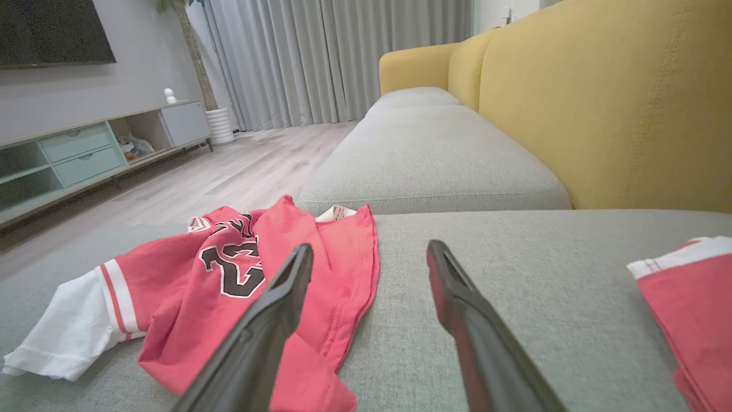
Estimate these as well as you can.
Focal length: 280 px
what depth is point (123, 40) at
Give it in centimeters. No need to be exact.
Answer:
218 cm
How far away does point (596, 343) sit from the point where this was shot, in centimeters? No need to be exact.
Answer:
18 cm
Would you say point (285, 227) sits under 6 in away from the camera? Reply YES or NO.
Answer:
NO
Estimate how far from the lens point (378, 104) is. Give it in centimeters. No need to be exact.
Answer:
178 cm
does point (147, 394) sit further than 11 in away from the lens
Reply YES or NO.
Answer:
NO
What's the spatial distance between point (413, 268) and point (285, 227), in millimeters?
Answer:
171 mm
